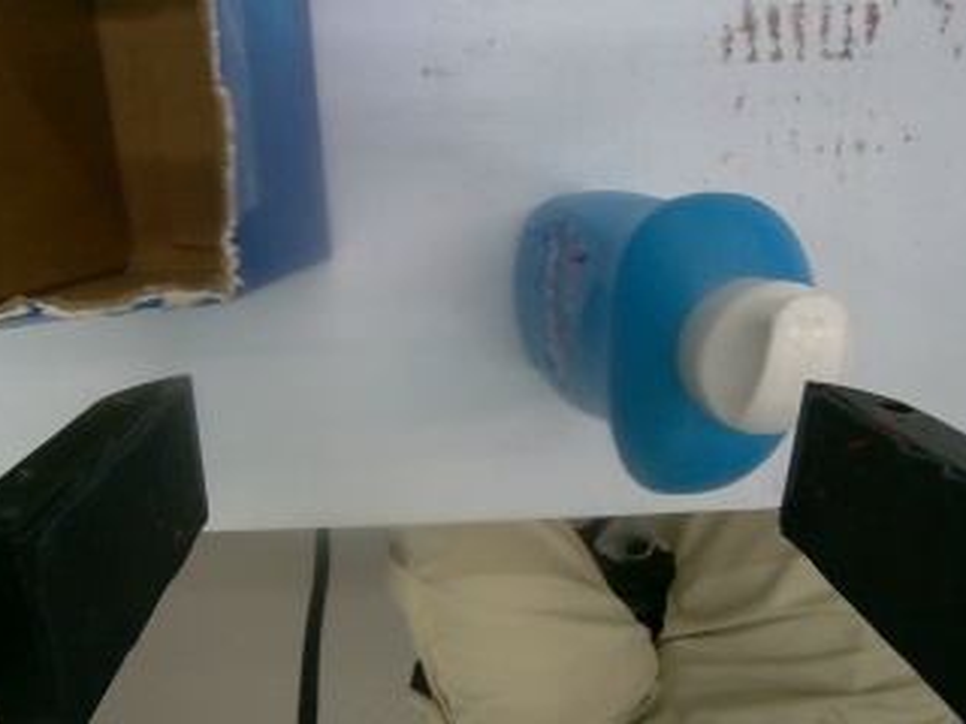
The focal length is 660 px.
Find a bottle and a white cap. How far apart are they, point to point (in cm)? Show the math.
Bottle: at (680, 327), depth ≈ 14.8 cm
White cap: at (765, 339), depth ≈ 12.5 cm
Difference in the image plane ≈ 0.8 cm
Depth difference = 14.8 - 12.5 = 2.3 cm
Straight-line distance = √(difference in the image plane² + depth difference²) = √(0.8² + 2.3²) = 2.4 cm
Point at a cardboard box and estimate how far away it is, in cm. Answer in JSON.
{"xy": [58, 146], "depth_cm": 24.6}
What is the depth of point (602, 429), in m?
0.335
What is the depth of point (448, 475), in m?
0.338
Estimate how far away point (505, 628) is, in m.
0.504
